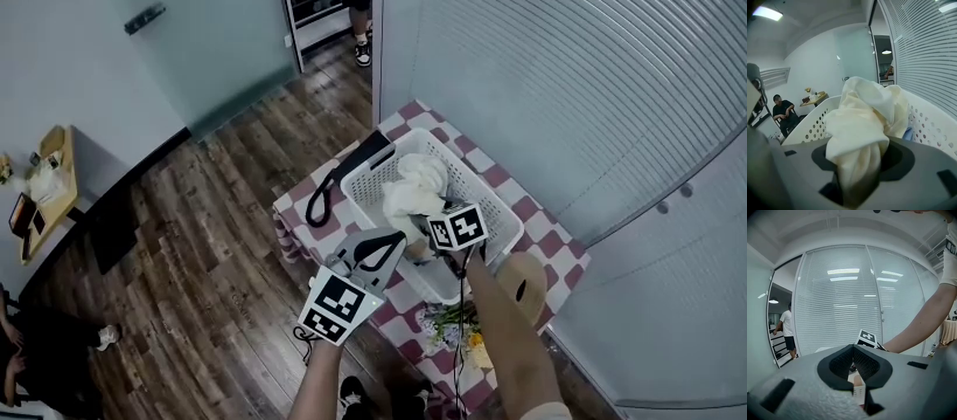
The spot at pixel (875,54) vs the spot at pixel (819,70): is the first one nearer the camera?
Yes.
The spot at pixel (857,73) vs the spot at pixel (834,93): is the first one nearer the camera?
Yes.
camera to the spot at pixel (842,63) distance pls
~1.37 m.
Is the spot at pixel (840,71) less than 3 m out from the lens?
Yes.
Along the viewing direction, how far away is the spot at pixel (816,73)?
~1.57 m.
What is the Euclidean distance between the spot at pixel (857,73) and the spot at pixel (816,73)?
~1.15 m.
